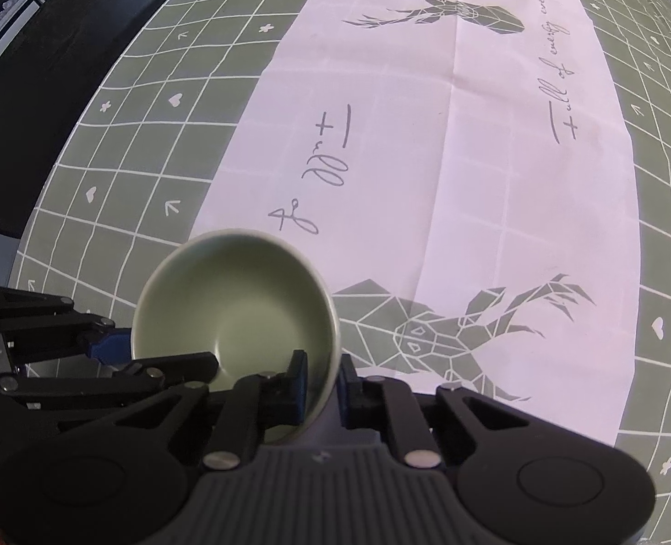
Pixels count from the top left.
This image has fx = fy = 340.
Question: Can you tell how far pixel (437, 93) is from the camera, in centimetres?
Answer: Roughly 20.7 centimetres from the viewpoint.

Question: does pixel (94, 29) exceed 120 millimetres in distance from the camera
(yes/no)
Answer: yes

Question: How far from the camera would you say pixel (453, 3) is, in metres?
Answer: Roughly 0.230 metres.

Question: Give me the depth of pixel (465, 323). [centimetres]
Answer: Roughly 17.1 centimetres.

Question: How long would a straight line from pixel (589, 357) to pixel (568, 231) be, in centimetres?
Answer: Close to 7.7 centimetres.

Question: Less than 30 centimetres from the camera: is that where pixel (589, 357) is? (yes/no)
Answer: yes

